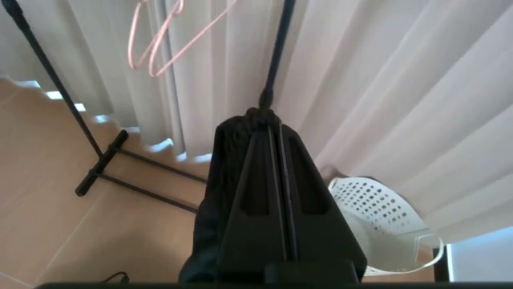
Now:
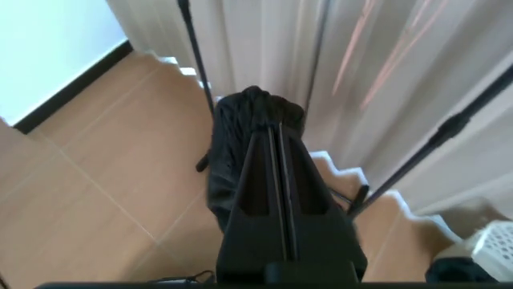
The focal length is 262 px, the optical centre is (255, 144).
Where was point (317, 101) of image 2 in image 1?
[185, 104]
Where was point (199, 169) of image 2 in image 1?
[80, 193]
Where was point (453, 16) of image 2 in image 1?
[259, 20]
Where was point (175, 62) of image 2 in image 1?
[38, 85]
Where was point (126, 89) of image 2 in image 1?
out of view
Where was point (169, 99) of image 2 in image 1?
[35, 126]
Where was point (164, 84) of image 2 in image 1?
[27, 110]
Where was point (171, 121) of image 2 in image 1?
[40, 149]
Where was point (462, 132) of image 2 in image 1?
[299, 113]
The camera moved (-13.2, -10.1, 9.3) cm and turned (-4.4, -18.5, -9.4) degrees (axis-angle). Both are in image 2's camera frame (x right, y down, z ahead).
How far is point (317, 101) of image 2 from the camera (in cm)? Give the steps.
In image 1: (185, 104)
Lens distortion: small
Without the rotation = (185, 104) rotated by (4.4, 18.5, 9.4) degrees = (279, 81)
Disparity in x = 279 − 317 = -38 px
Pixels from centre = 279 − 255 = 24 px
Depth = (focal length × move right − pixels from centre × move ahead) ÷ disparity = (262 × (-13.2) − 24 × 9.3) ÷ (-38) = (-3458.4 − 223.2) ÷ (-38) = -3681.6 ÷ (-38) = 96.9 cm
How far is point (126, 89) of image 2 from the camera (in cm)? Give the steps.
In image 1: out of view, so can't triangulate
Depth by eye ≈ 165.9 cm
